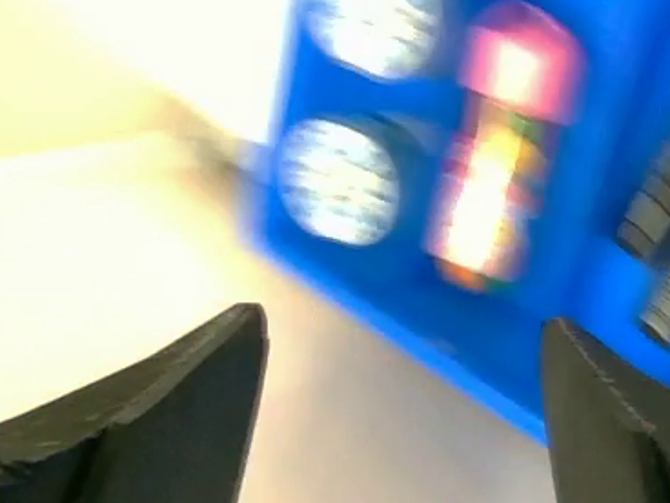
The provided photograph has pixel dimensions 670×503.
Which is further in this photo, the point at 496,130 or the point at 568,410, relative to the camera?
the point at 496,130

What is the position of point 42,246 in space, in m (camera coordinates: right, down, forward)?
(-0.173, -0.003, 0.453)

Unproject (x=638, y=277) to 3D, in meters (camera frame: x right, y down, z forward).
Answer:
(0.145, 0.013, 0.328)

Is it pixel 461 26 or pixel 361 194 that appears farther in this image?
pixel 361 194

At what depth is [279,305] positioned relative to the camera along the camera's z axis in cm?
47.0

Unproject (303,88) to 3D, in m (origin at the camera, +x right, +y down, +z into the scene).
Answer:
(-0.015, -0.084, 0.376)

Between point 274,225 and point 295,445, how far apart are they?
12.0cm

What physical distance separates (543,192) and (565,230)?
2.3 centimetres

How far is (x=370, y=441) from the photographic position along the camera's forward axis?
0.381 metres

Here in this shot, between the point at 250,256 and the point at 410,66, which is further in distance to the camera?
the point at 250,256

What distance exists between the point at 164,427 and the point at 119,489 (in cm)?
1.4

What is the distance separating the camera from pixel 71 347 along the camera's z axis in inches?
15.11

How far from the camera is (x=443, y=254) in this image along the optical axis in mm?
368

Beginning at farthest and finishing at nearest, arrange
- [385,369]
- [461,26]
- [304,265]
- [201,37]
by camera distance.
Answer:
[201,37] > [385,369] > [304,265] > [461,26]

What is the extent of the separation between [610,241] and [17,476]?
31.5cm

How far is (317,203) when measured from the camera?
0.387 m

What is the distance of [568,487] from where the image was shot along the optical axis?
117 millimetres

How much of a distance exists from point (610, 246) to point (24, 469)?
1.027 ft

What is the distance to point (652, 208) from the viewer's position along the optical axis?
31.0 centimetres

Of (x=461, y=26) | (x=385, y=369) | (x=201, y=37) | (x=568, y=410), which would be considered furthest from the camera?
(x=201, y=37)

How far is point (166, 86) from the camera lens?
59.3 cm

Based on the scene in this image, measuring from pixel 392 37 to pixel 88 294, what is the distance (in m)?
0.226

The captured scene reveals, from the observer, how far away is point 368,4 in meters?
0.340
